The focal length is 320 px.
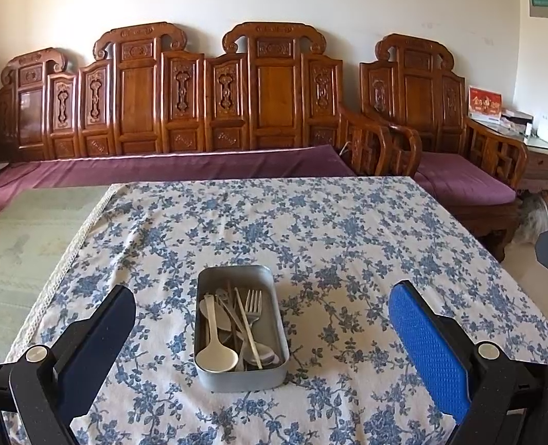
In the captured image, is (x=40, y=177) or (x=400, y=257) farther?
(x=40, y=177)

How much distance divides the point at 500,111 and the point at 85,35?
2.50m

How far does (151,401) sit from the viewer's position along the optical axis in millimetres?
352

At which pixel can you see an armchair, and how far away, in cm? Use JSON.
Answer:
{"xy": [459, 176], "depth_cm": 128.1}

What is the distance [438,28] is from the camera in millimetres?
1406

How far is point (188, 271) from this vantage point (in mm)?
588

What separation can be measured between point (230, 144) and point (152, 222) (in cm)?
89.5

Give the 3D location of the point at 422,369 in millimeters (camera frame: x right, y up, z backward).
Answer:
(48, -48, -86)

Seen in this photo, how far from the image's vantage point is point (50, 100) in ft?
4.40

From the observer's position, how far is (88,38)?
4.178 feet

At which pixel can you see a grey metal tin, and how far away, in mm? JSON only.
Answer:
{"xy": [279, 376], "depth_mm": 373}

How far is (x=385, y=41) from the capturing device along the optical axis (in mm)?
1417

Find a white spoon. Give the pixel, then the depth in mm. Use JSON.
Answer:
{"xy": [215, 354], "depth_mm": 391}

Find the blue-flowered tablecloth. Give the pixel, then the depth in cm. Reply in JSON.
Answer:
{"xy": [341, 238], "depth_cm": 70.0}

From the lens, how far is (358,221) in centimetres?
76.4

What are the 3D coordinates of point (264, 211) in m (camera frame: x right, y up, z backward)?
(-0.023, 0.028, -0.794)

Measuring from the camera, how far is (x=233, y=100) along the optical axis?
1465mm

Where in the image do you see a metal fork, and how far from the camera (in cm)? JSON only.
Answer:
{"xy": [253, 305], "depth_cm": 51.3}

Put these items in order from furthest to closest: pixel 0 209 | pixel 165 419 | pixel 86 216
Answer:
pixel 0 209 → pixel 86 216 → pixel 165 419

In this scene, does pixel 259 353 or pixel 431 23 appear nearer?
pixel 259 353

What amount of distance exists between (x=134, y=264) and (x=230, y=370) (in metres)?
0.34
